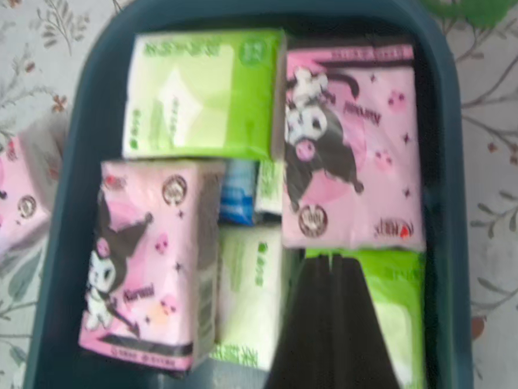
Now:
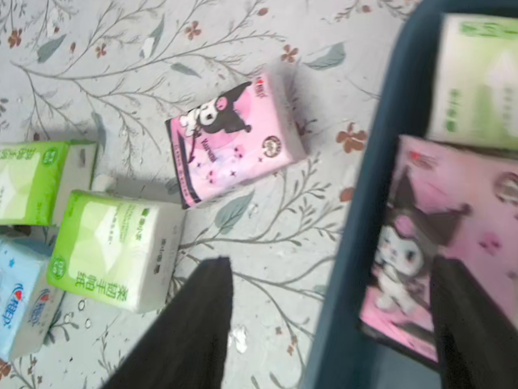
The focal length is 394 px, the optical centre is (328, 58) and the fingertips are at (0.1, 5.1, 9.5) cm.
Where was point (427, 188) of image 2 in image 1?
[117, 208]
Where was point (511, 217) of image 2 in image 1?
[174, 215]
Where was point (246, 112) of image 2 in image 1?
[1, 179]
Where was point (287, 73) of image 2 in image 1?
[58, 124]
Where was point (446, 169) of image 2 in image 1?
[132, 185]
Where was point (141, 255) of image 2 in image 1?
out of view
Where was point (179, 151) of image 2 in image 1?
out of view
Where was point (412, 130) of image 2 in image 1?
[111, 155]
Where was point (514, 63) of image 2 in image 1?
[181, 77]
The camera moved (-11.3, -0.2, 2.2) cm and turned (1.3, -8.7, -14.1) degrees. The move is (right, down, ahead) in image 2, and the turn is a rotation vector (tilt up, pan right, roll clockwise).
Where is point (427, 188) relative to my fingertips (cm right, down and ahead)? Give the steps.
Same point in image 1: (117, 208)
Lens distortion: small
Without the rotation = (117, 208) rotated by (-1.3, 8.7, 14.1) degrees = (159, 162)
Parallax in x = 159 − 427 = -268 px
Pixels from centre = 159 − 328 = -169 px
Depth = (focal length × move right − pixels from centre × move ahead) / parallax = (394 × (-11.3) − (-169) × 2.2) / (-268) = (-4452.2 − (-371.8)) / (-268) = -4080.4 / (-268) = 15.2 cm
Right of the camera ≈ 3.8 cm
Down from the camera ≈ 4.7 cm
From the fingertips = (right, down, depth) − fingertips = (3.8, 4.7, 15.2) − (0.1, 5.1, 9.5) = (3.7, -0.4, 5.7) cm
Would closing now pinch that exact spot? no
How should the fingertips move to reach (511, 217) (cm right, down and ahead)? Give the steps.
Same point in image 1: (174, 215)
Lens distortion: small
Without the rotation = (174, 215) rotated by (-1.3, 8.7, 14.1) degrees = (206, 183)
Parallax in x = 206 − 511 = -305 px
Pixels from centre = 206 − 328 = -122 px
Depth = (focal length × move right − pixels from centre × move ahead) / parallax = (394 × (-11.3) − (-122) × 2.2) / (-305) = (-4452.2 − (-268.4)) / (-305) = -4183.8 / (-305) = 13.7 cm
Right of the camera ≈ 6.4 cm
Down from the camera ≈ 5.1 cm
From the fingertips = (right, down, depth) − fingertips = (6.4, 5.1, 13.7) − (0.1, 5.1, 9.5) = (6.3, 0.0, 4.2) cm
Would closing now pinch that exact spot? no
